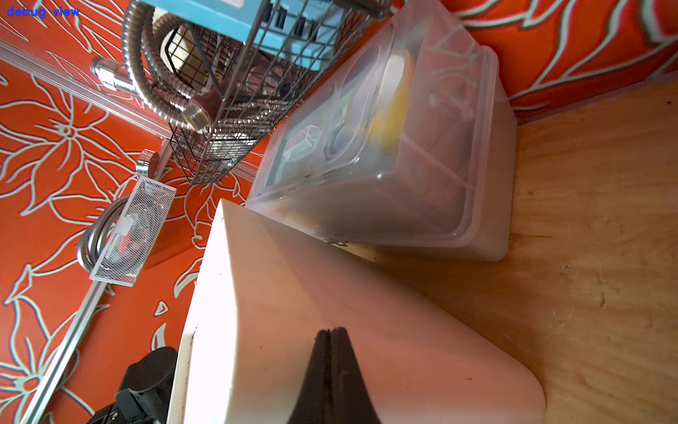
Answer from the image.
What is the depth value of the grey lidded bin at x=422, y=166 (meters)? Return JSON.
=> {"value_m": 0.19}
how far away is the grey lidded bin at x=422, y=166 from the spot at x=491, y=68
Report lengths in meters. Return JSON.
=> {"value_m": 0.16}
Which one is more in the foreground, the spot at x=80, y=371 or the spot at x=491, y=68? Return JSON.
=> {"value": "spot at x=491, y=68"}
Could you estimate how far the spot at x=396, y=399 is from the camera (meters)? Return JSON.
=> {"value_m": 0.11}
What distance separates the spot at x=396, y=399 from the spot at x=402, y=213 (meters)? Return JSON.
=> {"value_m": 0.15}
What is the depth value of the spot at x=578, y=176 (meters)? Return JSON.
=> {"value_m": 0.25}
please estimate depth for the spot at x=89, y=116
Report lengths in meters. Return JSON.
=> {"value_m": 0.70}
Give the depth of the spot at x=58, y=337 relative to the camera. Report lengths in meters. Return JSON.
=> {"value_m": 0.61}
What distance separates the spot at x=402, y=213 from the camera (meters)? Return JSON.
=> {"value_m": 0.23}
